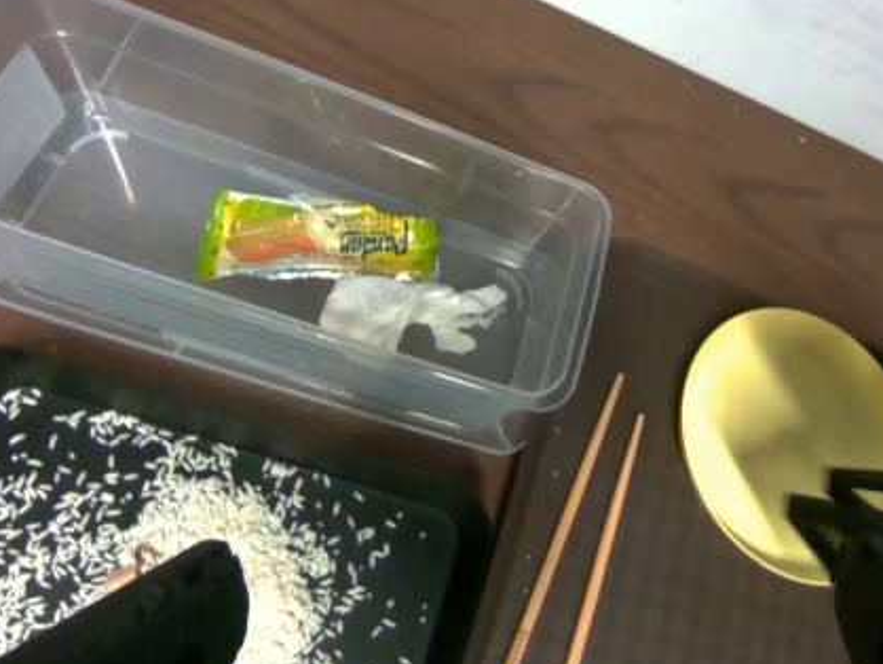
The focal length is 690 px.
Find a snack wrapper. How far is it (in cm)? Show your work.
Pixel: (311, 235)
Endpoints: (206, 234), (438, 237)
Size in the image = sqrt((438 - 206)^2 + (237 - 234)^2) = 232 px
Real size: about 13.2 cm
Distance from the camera = focal length * real size / size in the image = 690 * 13.2 / 232 = 39.3 cm
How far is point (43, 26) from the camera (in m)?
0.341
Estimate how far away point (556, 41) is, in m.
0.551
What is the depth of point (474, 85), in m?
0.511
